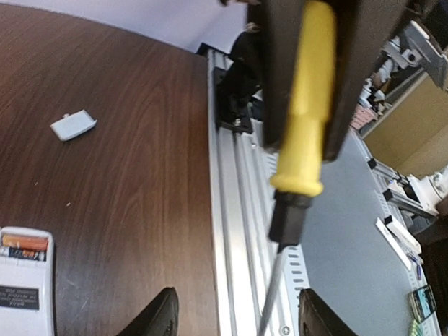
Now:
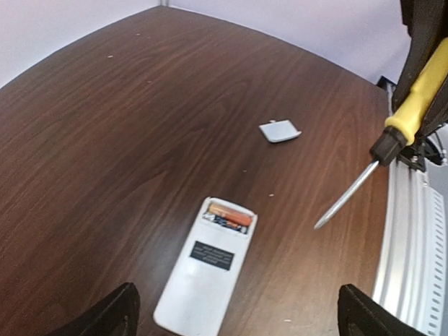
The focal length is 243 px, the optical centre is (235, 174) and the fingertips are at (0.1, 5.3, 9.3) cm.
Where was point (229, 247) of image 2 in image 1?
[31, 282]
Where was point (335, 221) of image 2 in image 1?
[147, 214]
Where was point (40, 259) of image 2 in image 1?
out of view
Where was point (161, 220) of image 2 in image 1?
out of view
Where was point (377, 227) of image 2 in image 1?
[202, 207]
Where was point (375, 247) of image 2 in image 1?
[204, 230]
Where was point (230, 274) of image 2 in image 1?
[41, 313]
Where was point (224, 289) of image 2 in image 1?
[42, 332]
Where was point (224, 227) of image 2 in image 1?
[21, 260]
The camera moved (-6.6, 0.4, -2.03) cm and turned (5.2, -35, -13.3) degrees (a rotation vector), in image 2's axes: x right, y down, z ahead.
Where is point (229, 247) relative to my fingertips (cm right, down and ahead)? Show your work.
Same point in image 1: (31, 282)
Lens distortion: too large to triangulate
Depth ~ 21.0 cm
Right of the camera ~ -0.5 cm
Down from the camera ~ 6.5 cm
From the fingertips = (right, down, depth) - fingertips = (-0.5, 6.5, 21.0) - (0.1, 5.3, 9.3) = (-0.6, 1.2, 11.7) cm
Would the fingertips close on that exact spot? no
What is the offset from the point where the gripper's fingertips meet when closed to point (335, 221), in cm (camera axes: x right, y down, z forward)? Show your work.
Same point in image 1: (147, 214)
Lens distortion: too large to triangulate
Depth ~ 26.3 cm
Right of the camera ~ 11.6 cm
Down from the camera ~ 5.4 cm
From the fingertips = (right, down, depth) - fingertips = (11.6, 5.4, 26.3) - (0.1, 5.3, 9.3) = (11.5, 0.1, 17.0) cm
Would the fingertips close on that exact spot? no
